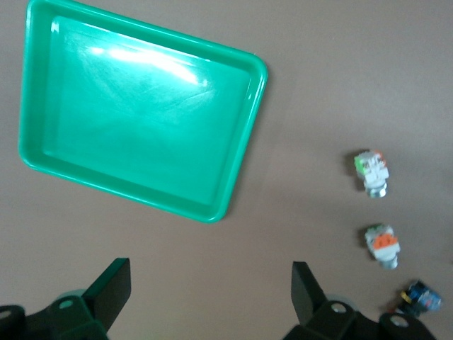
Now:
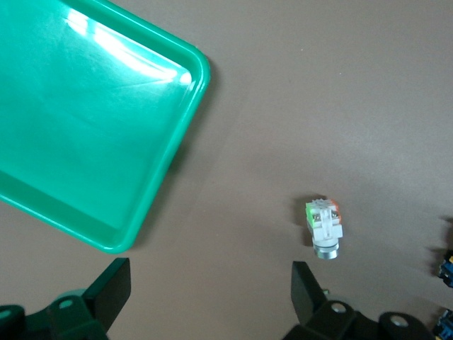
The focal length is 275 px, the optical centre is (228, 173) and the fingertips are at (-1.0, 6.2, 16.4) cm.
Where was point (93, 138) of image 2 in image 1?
[180, 138]
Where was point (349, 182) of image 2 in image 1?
[386, 134]
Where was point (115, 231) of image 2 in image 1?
[208, 207]
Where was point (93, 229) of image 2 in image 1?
[192, 207]
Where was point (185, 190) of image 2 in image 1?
[257, 165]
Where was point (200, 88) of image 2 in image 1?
[262, 84]
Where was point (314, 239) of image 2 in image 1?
[366, 183]
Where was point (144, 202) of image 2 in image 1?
[231, 179]
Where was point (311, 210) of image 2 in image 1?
[360, 161]
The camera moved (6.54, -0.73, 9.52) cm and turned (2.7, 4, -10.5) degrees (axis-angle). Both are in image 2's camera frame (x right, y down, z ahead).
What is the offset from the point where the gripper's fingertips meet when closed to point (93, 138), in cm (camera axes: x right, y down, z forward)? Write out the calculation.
Same point in image 1: (180, 138)
Lens distortion: small
Without the rotation = (180, 138) rotated by (-2.7, -4, 10.5) degrees = (166, 141)
Disparity in x = 166 - 93 = 73 px
Pixels from centre = 166 - 228 = -62 px
Depth = (focal length × move right - pixels from centre × move ahead) / disparity = (275 × 6.54 - (-62) × 9.52) / 73 = (1798.5 - (-590.24)) / 73 = 2388.74 / 73 = 32.7 cm
Right of the camera ≈ -16.3 cm
Down from the camera ≈ -4.1 cm
Offset = (right, down, depth) - fingertips = (-16.3, -4.1, 32.7) - (-1.0, 6.2, 16.4) = (-15.3, -10.3, 16.3) cm
Between the fingers? no
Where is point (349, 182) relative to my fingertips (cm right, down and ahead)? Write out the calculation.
Same point in image 1: (386, 134)
Lens distortion: small, but there's too little parallax to triangulate reliably
Estimated depth ≈ 31.2 cm
Right of the camera = (x - centre x) × depth / focal length = (349 - 228) × 31.2 / 275 = 13.7 cm
Down from the camera = (y - centre y) × depth / focal length = (182 - 173) × 31.2 / 275 = 1.0 cm
Offset = (right, down, depth) - fingertips = (13.7, 1.0, 31.2) - (-1.0, 6.2, 16.4) = (14.7, -5.2, 14.8) cm
Between the fingers? no
